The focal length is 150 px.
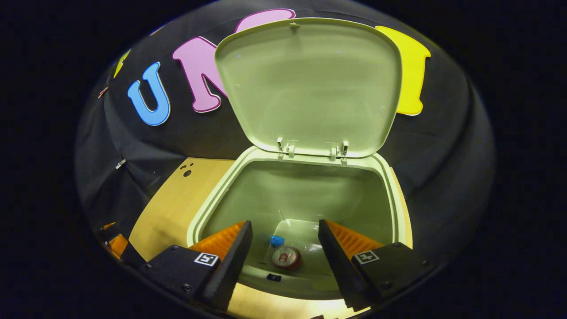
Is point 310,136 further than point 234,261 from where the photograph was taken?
Yes

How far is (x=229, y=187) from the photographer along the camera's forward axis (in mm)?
169

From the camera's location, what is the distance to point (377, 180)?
146 millimetres

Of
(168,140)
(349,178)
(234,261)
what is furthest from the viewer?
(168,140)

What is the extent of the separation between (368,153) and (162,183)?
3.262 ft

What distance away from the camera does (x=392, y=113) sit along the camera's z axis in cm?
10.8

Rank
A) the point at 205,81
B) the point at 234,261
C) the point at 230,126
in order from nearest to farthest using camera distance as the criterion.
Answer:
the point at 234,261 → the point at 205,81 → the point at 230,126

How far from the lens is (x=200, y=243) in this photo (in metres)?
0.085

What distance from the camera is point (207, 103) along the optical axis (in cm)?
32.9

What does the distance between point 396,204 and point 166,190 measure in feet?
2.780

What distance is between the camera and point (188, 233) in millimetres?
105

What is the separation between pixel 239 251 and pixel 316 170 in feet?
0.529

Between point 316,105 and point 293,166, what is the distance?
0.355 ft

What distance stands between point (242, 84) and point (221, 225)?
19.4 cm

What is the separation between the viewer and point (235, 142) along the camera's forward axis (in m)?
0.494

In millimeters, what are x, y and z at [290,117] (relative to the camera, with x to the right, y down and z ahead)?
(8, -63, 161)

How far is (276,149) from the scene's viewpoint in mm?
207

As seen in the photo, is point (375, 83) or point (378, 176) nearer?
point (375, 83)

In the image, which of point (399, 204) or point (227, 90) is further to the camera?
point (227, 90)

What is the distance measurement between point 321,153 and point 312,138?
26mm

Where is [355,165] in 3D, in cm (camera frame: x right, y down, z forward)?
(9.1, 0.0, 16.7)

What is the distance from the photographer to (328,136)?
0.166m

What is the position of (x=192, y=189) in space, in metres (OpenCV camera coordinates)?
(-0.401, 0.124, 0.524)
